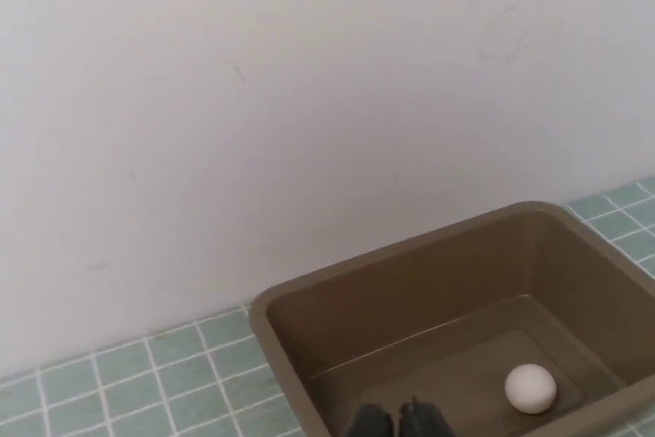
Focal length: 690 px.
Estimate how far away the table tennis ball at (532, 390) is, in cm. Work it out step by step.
True size ≈ 4.0 cm
Opposite edges: (512, 370), (548, 407)
Size in the image = √((548 - 512)² + (407 - 370)²) = 52 px
Depth = focal length · true size / size in the image = 690 · 4.0 / 52 = 53.1 cm
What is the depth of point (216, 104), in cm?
53.1
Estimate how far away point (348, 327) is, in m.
0.585
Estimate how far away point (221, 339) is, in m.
0.626
